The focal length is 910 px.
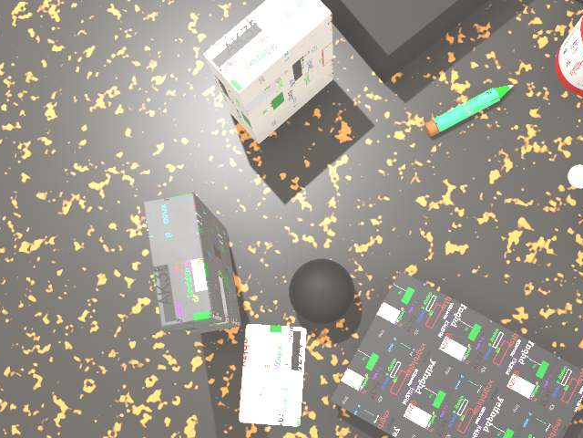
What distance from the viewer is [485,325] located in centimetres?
76.9

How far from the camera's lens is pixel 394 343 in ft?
2.528

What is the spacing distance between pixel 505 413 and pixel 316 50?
33.7 cm

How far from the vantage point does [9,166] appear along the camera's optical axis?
842 mm

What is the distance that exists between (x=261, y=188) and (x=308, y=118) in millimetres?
78

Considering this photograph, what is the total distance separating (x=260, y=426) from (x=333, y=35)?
0.361 meters

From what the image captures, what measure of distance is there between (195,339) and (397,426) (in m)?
0.193

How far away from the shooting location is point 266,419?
0.796 m

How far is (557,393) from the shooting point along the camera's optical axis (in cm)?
75.7

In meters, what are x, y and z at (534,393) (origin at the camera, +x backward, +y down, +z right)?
(-0.758, 0.146, 0.203)

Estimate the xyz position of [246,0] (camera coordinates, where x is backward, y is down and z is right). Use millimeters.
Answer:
(-854, -205, -42)

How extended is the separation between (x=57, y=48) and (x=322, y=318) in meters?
0.358

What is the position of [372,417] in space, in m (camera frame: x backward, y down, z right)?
(-0.763, 0.166, 0.068)

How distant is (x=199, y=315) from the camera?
0.627m

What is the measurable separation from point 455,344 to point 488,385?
4.4 cm

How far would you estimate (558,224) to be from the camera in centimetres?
80.8

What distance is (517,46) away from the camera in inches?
32.81

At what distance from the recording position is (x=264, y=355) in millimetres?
804
